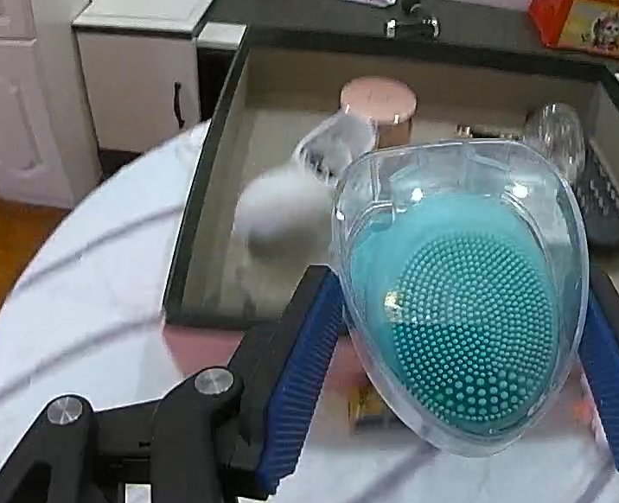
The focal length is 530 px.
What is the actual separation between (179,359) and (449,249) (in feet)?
0.505

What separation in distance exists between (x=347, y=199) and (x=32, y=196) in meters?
1.336

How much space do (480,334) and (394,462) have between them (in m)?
0.140

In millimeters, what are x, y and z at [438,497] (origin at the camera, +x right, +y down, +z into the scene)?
(48, 109, 211)

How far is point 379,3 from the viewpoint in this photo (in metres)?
1.180

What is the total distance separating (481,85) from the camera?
0.371 metres

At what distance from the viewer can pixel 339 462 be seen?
22.2 cm

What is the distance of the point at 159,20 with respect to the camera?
40.91 inches

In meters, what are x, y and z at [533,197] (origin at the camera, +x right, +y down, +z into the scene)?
(0.051, -0.012, 0.114)

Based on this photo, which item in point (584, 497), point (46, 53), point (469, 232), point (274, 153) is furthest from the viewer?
point (46, 53)

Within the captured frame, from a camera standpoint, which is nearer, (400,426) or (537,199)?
(537,199)

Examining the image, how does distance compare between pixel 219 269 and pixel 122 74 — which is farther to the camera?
pixel 122 74

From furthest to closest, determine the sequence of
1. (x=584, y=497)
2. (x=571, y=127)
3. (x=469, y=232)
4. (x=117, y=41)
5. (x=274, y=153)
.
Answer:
(x=117, y=41) > (x=274, y=153) > (x=571, y=127) > (x=584, y=497) > (x=469, y=232)

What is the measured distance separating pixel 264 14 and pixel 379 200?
3.730 ft

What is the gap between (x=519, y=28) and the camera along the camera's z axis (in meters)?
1.177

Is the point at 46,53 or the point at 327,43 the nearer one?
the point at 327,43

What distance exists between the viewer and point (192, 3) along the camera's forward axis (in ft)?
3.552

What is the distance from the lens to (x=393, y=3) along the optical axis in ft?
3.876

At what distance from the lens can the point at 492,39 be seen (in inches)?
43.91

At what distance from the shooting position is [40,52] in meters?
0.936

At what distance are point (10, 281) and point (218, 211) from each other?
1.080m

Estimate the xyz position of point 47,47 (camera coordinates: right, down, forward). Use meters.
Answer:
(-0.571, -0.376, 0.963)

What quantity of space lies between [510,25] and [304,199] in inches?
47.17
